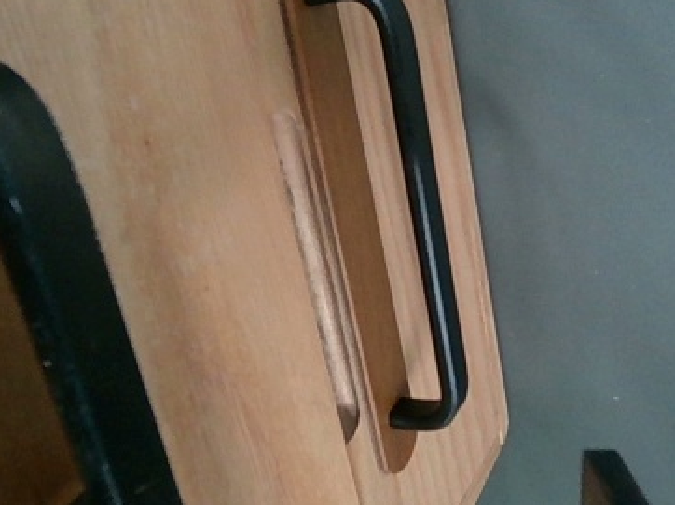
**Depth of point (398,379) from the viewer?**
11.5 inches

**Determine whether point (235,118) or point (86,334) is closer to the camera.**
Point (86,334)

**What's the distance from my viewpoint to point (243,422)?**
8.2 inches

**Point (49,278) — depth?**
4.3 inches

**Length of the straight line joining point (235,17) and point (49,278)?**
4.7 inches

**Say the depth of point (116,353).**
4.7 inches

